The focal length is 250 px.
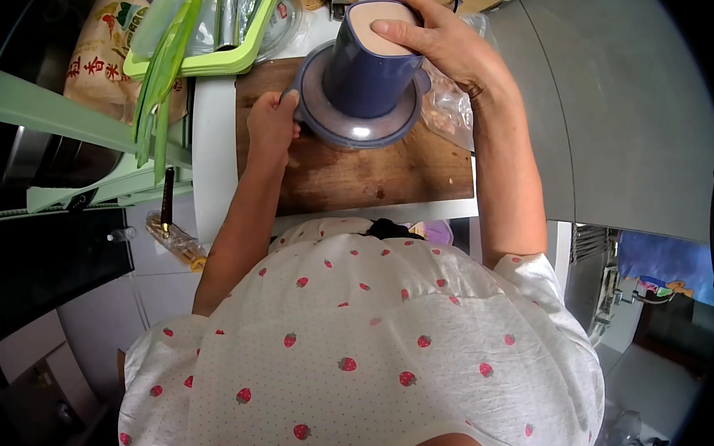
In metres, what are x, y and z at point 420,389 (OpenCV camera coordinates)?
(0.035, 0.087, 0.110)

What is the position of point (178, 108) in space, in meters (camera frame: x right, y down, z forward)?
(-0.345, -0.230, 0.369)

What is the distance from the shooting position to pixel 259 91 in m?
0.388

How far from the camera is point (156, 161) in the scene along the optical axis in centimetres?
24.9

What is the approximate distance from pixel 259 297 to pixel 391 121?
0.268 meters

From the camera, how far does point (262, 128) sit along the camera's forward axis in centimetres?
26.7

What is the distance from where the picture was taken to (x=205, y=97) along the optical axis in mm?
384

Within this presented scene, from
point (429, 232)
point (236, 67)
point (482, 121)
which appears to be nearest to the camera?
point (482, 121)

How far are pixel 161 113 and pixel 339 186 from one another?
308 mm

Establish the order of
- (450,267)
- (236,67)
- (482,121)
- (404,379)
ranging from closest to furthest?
(404,379) → (482,121) → (450,267) → (236,67)

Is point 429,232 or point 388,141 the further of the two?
point 429,232

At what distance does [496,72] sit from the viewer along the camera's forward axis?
0.483ft

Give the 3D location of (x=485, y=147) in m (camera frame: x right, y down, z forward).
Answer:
(0.118, -0.069, 0.203)

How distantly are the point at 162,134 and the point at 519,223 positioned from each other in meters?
0.421

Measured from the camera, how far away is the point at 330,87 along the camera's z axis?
0.885 feet

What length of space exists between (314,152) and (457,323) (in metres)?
0.351

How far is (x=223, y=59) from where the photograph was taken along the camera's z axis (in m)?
0.243

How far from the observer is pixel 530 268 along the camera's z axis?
0.202 meters

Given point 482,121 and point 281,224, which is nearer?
point 482,121

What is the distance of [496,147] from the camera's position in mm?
191

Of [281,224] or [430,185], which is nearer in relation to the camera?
[430,185]

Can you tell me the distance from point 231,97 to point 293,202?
0.234m

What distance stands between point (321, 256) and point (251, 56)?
0.278m
